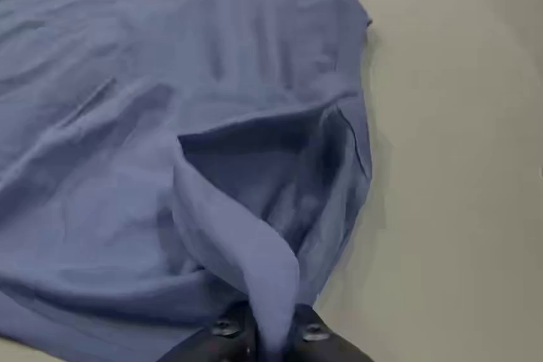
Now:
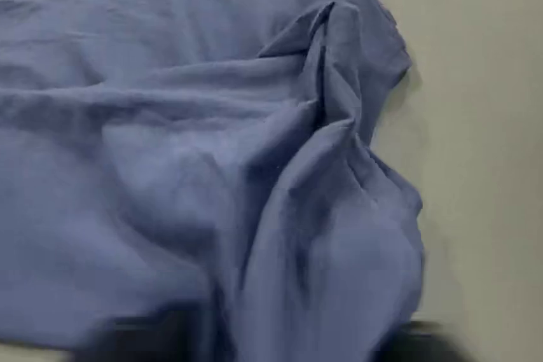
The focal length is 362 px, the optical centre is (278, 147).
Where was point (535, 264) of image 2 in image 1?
[488, 267]
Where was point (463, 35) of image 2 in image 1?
[433, 79]
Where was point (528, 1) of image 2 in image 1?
[497, 50]
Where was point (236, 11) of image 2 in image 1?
[238, 51]
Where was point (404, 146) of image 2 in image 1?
[377, 168]
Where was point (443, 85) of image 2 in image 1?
[413, 121]
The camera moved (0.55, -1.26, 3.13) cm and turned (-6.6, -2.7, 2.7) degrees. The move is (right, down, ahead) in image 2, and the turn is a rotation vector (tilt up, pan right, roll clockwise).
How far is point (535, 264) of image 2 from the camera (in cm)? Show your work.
Match in image 1: (488, 267)
Lens distortion: too large to triangulate
Depth ≈ 12.3 cm
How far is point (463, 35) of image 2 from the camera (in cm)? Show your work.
Match in image 1: (433, 79)
Lens distortion: too large to triangulate
Depth ≈ 21.0 cm
